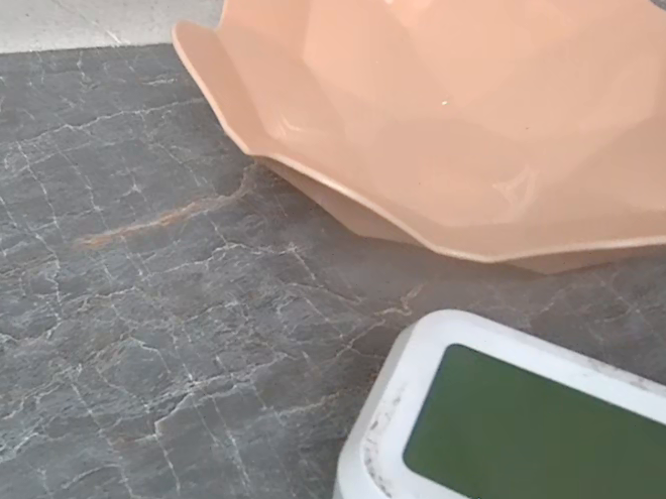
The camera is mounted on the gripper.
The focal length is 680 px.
The surface at (276,284) is at a depth of 27.2 cm.
The image puts the surface at (363,43) at a depth of 36.6 cm.
The surface at (265,241) is at a depth of 29.0 cm.
In the comparison between the surface at (340,397) and the surface at (269,1), the closer to the camera is the surface at (340,397).
The distance between the lens and the surface at (70,211) is 29.0 cm.
The estimated distance from the surface at (363,43) to the surface at (70,211) is 17.2 cm.
The image puts the surface at (634,150) at a depth of 32.6 cm.
